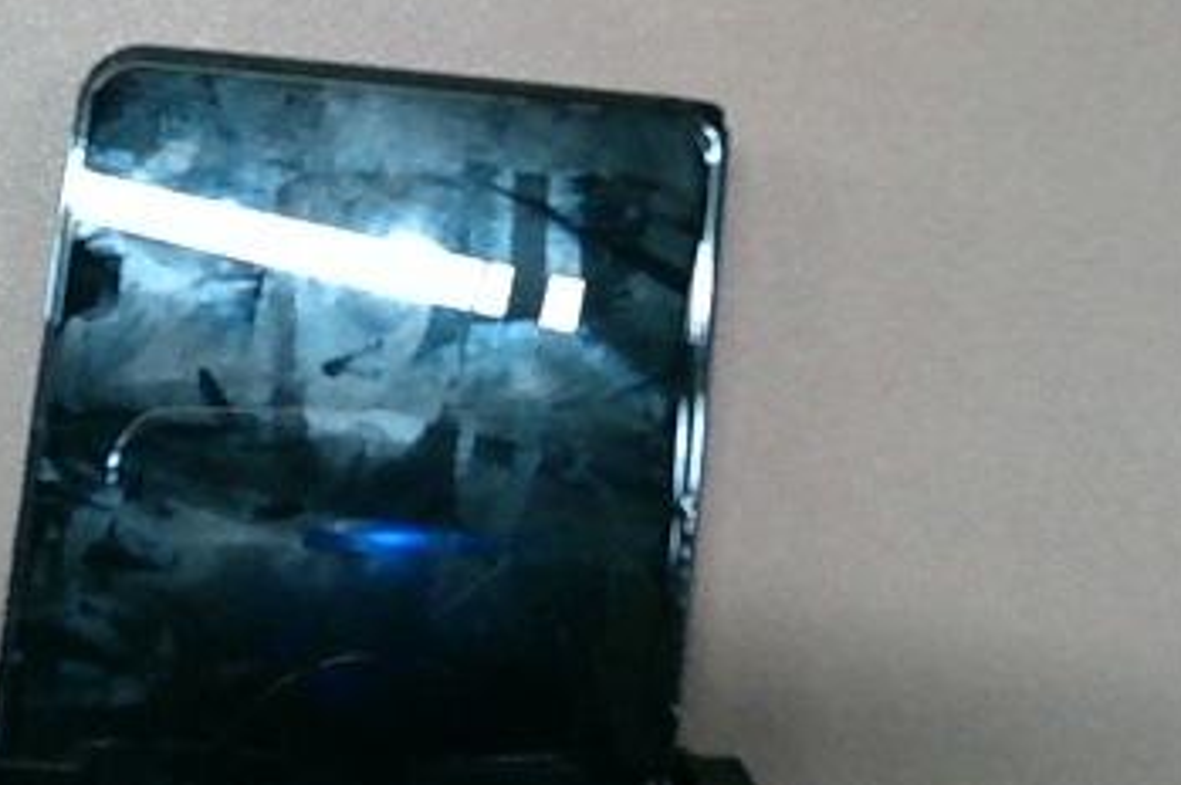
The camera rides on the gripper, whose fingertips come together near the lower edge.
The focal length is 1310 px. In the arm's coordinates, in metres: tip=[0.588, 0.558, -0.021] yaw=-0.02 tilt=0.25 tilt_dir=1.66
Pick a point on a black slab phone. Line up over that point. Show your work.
Black slab phone: at (353, 566)
Where the gripper would land: (311, 776)
Error right in the picture ≈ 0.006 m
Error up in the picture ≈ 0.028 m
Picture right, in the arm's axes = (cos(yaw), sin(yaw)) = (cos(-0.02), sin(-0.02)) = (1.000, -0.020)
Picture up, in the arm's axes = (-sin(yaw), cos(yaw)) = (0.020, 1.000)
Move = error right × picture right + error up × picture up = 0.006 × (1.000, -0.020) + 0.028 × (0.020, 1.000) = (0.007, 0.028) m
New position = tip + move = (0.588, 0.558) + (0.007, 0.028) = (0.595, 0.586) m
Distance to move = √(0.007² + 0.028²) = 0.029 m
Already lined up (within 0.02 m)? 0.029 ≥ 0.02, so no
